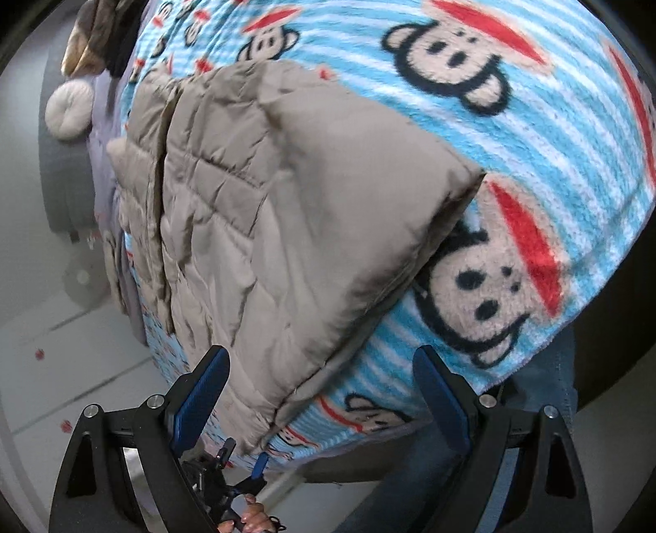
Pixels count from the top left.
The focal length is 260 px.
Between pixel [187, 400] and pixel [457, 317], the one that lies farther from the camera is pixel [457, 317].
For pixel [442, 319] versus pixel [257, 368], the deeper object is pixel [257, 368].
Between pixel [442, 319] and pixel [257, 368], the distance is 14.1 cm.
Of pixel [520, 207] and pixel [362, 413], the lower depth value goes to pixel [520, 207].
